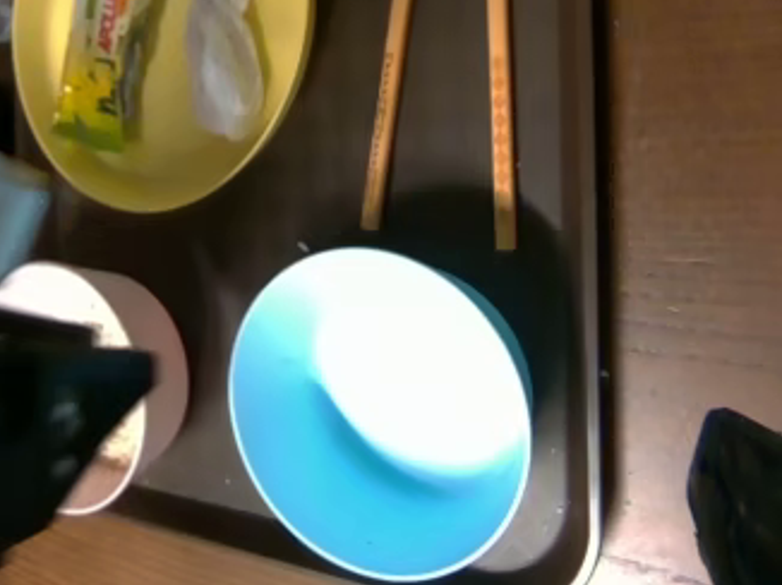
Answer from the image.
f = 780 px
Does the white tissue appear to the left of the jaws? Write 1 for yes and 0 for no.
1
Against the white tissue, is the round pale-yellow plate located at (176, 161) down or up in the picture?
down
Centring the round pale-yellow plate located at (176, 161) horizontally in the frame: does it need to travel right or left?
right
